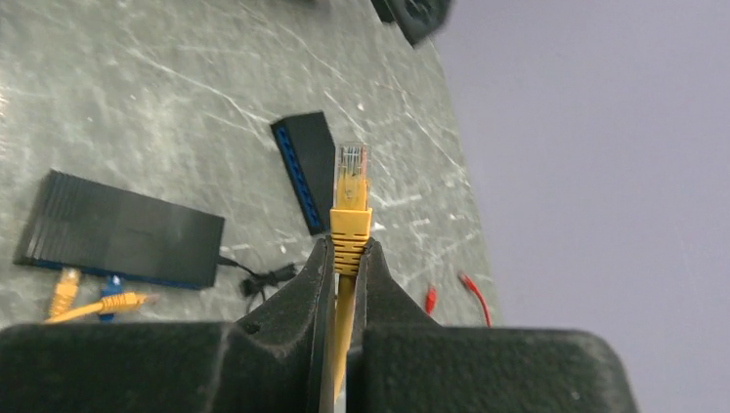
The surface at (595, 382) has a depth from the camera of 1.2 inches.
Relative to the camera, the surface at (439, 38) sits at a depth of 33.1 inches.
The photo places the surface at (404, 99) at a depth of 27.9 inches.
The surface at (37, 126) is at a depth of 12.9 inches.
